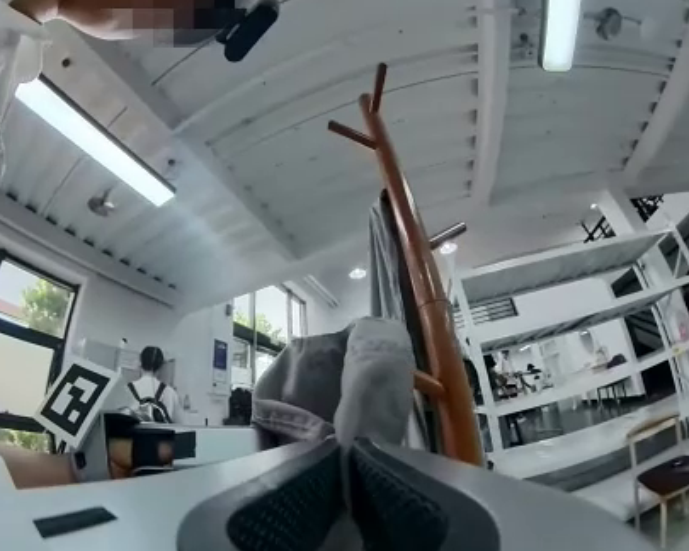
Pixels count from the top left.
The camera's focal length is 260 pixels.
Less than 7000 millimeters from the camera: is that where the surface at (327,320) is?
Yes.
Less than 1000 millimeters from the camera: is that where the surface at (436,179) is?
No.
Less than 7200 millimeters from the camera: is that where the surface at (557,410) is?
Yes.
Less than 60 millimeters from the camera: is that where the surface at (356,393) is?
No.
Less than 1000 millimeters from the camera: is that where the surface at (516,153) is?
No.
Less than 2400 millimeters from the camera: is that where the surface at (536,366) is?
No.
